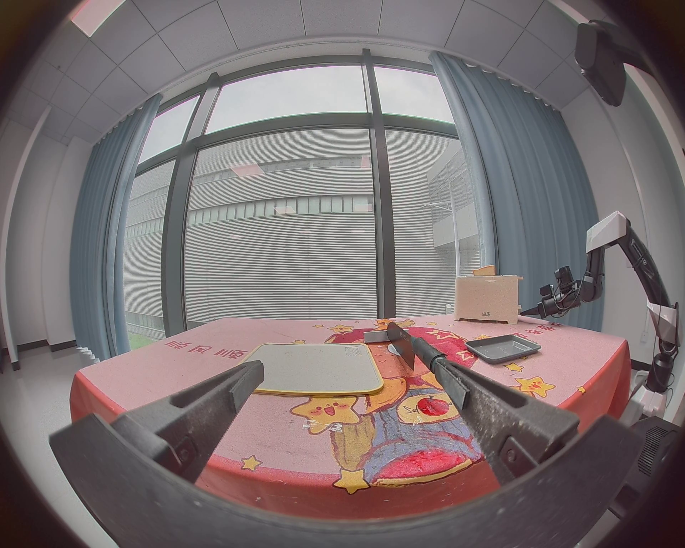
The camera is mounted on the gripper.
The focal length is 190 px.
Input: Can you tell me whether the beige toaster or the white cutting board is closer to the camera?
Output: white cutting board
